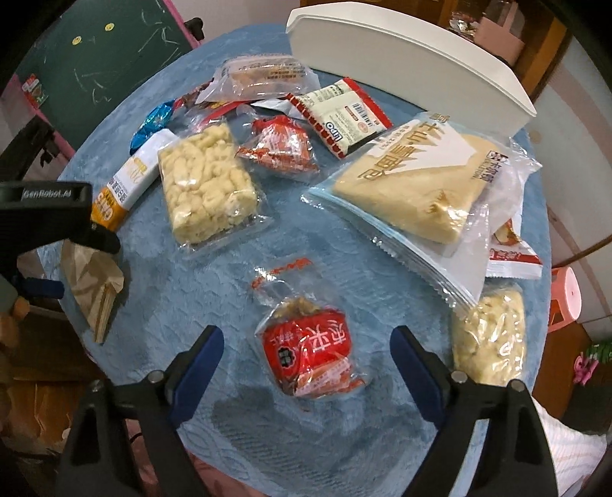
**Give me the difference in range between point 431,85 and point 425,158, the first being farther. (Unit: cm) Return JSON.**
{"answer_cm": 4.3}

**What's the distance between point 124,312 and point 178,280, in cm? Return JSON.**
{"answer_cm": 5.7}

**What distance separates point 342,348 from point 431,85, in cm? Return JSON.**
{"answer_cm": 26.4}

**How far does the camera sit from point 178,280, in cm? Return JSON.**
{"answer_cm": 14.2}

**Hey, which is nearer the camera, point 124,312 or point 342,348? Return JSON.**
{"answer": "point 342,348"}

